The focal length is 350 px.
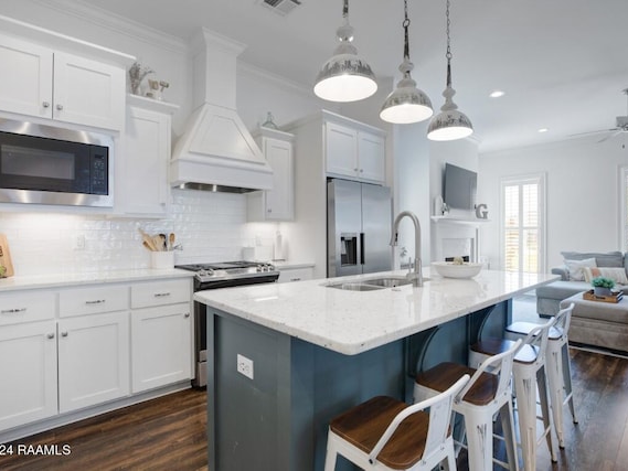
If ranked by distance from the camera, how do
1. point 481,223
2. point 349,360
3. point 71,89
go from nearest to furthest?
point 349,360 → point 71,89 → point 481,223

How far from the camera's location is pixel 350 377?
1434 millimetres

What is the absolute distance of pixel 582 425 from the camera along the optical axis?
2221 mm

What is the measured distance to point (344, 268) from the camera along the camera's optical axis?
3.57 metres

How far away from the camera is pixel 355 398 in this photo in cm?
146

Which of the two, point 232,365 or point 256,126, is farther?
point 256,126

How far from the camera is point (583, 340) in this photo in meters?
3.78

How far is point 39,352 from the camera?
85.7 inches

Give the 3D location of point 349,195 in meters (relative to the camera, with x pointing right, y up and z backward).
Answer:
(0.37, 0.41, -3.58)

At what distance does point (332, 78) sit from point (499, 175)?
666 centimetres

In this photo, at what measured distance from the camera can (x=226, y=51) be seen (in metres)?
3.33

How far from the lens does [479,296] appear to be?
5.37 ft

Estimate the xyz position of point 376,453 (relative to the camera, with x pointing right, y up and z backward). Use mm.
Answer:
(183, -631, -1005)

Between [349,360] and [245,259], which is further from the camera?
[245,259]

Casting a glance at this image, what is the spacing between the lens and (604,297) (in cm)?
383

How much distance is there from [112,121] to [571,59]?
14.3ft

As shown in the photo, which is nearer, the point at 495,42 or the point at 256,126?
the point at 495,42

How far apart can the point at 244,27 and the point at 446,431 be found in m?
3.34

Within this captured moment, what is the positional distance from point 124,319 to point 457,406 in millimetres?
2199

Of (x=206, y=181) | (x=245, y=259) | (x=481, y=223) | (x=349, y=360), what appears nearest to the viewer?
(x=349, y=360)

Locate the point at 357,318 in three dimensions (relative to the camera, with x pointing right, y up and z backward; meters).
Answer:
(0.16, -0.30, -1.25)

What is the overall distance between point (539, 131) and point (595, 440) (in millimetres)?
5437

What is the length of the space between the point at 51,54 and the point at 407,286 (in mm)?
2797
